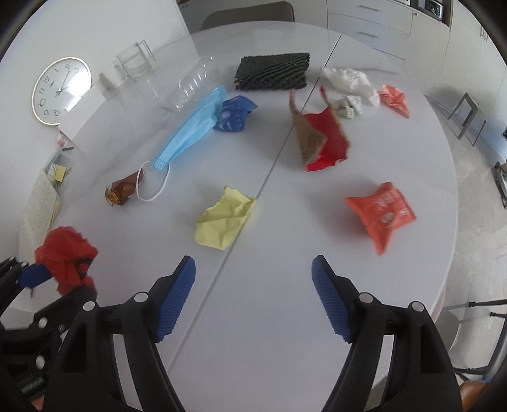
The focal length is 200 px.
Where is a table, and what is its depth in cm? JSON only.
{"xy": [285, 317], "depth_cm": 14.4}
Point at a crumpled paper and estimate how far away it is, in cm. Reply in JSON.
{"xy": [222, 222], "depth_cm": 17.0}
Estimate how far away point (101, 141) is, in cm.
32.6
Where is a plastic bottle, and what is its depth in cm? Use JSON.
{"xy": [190, 85], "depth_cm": 22.9}
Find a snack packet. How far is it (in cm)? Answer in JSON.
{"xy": [380, 216], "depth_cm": 13.8}
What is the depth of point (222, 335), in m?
0.146
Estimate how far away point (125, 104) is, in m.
0.379
